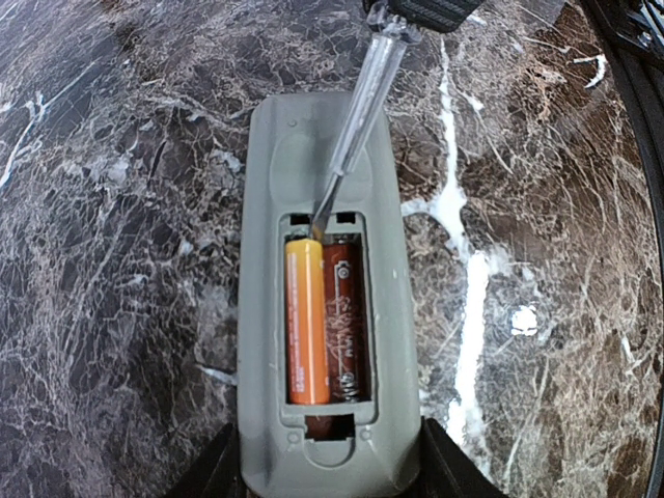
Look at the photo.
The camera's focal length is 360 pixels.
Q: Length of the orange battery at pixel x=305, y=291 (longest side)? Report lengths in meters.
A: 0.042 m end to end.
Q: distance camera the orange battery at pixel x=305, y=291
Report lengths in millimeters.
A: The orange battery at pixel x=305, y=291 sits about 91 mm away.
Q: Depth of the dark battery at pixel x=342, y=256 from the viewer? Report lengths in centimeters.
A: About 10.0 cm.
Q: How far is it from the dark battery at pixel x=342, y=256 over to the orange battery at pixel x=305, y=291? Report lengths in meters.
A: It comes to 0.016 m.
